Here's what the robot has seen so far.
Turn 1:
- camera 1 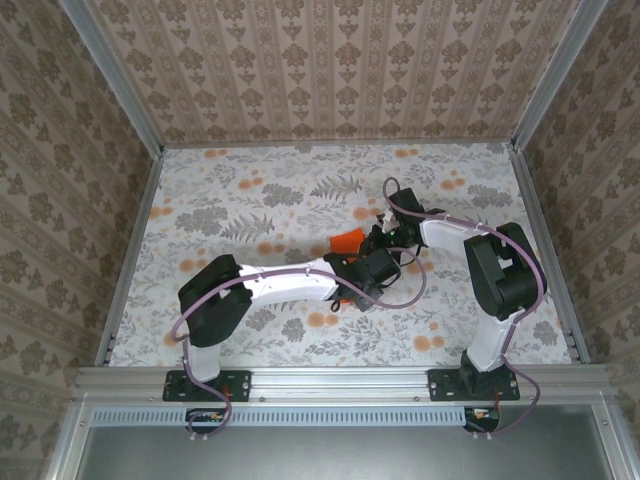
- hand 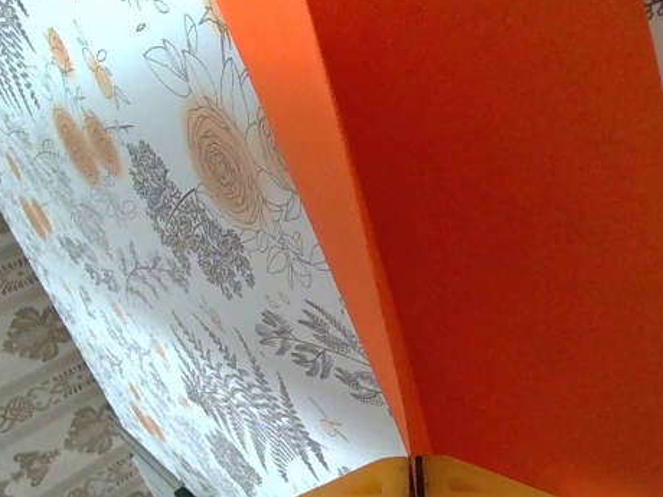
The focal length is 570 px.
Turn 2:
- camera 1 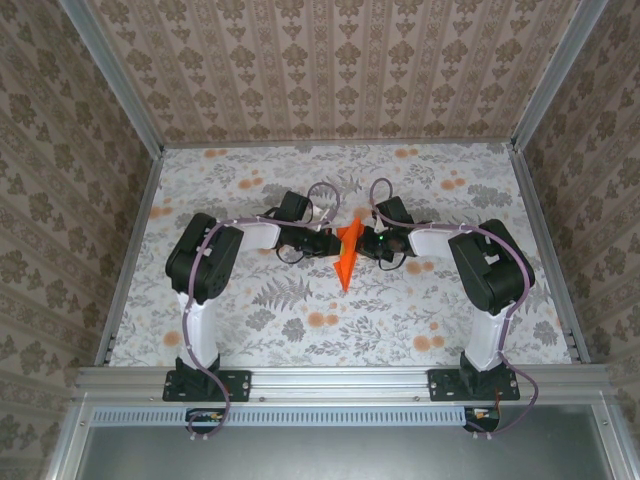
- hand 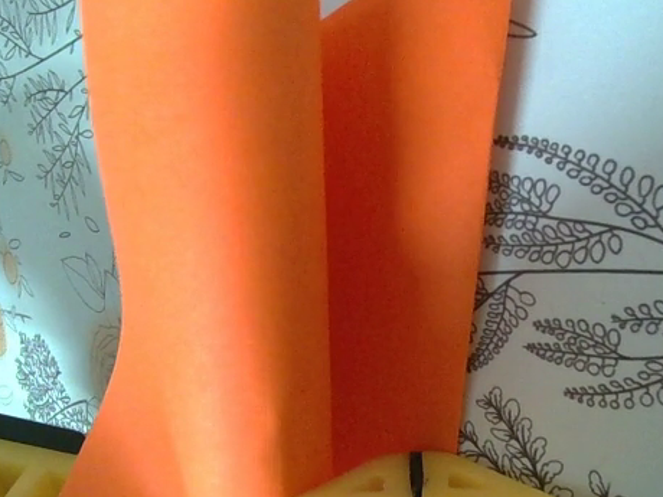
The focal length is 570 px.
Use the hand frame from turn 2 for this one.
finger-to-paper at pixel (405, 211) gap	0.05 m
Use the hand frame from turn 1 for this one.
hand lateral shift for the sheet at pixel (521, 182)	Right 0.02 m
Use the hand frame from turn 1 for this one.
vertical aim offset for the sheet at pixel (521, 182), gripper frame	Up 0.04 m
